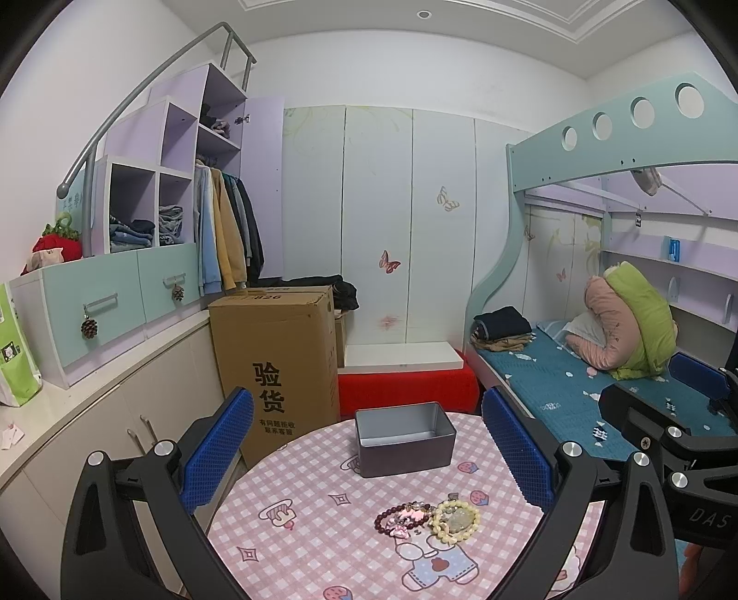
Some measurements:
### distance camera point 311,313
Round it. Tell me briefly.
94 centimeters or so.

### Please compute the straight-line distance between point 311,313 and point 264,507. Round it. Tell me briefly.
Around 69 centimeters, point to point.

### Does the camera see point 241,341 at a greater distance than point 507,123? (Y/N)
N

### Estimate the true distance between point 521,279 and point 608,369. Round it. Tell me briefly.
The distance is about 82 centimeters.

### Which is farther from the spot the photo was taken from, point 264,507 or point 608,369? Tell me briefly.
Point 608,369 is farther.

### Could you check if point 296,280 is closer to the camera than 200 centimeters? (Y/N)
Y

